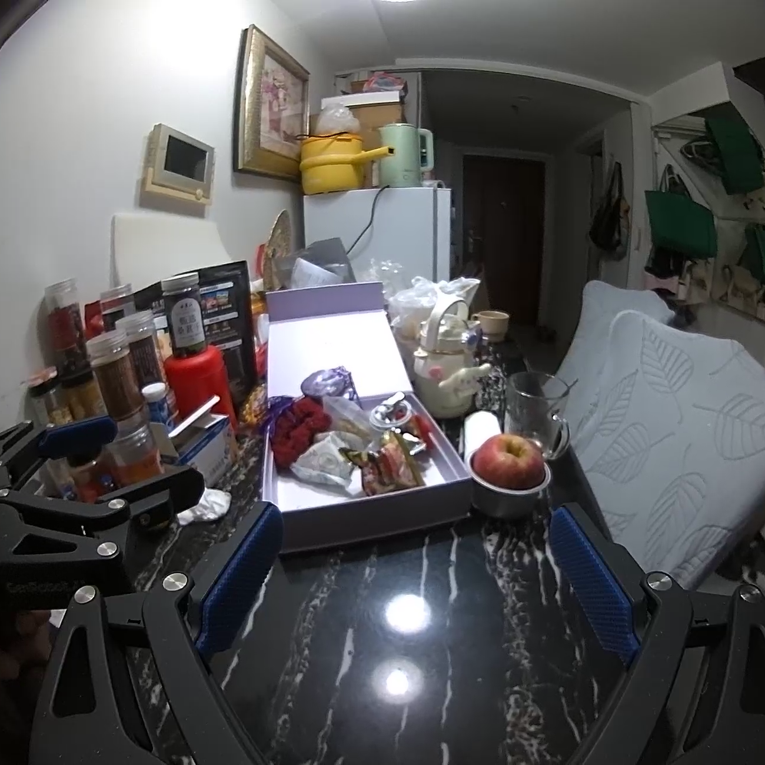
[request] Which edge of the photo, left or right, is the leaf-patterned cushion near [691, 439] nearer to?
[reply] right
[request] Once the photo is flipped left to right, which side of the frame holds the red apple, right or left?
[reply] left
